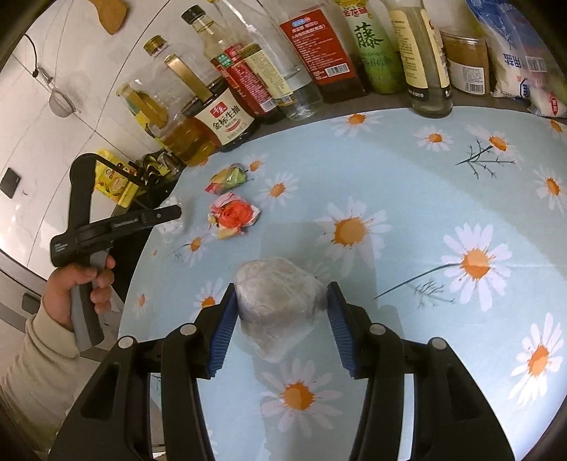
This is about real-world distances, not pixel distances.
The estimated distance from point <384, 121> to point <230, 383> is 31 cm.
Comparing point <296, 396> and point <230, 383>, the smaller distance from the camera belongs to point <296, 396>.
Point <261, 180> is farther from the camera than point <443, 328> by 17 cm.
The vector from point <261, 180> to point <410, 78> has a length of 22 cm.
The camera sees point <384, 200> at a depth of 17 cm.
